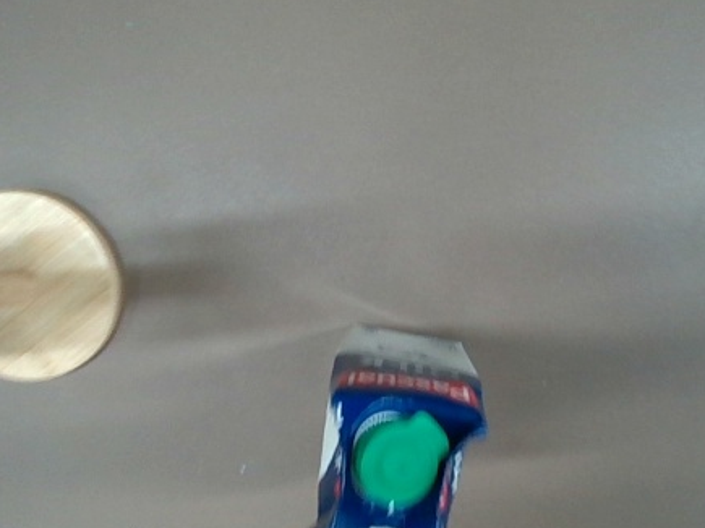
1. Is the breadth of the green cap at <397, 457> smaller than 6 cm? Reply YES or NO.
YES
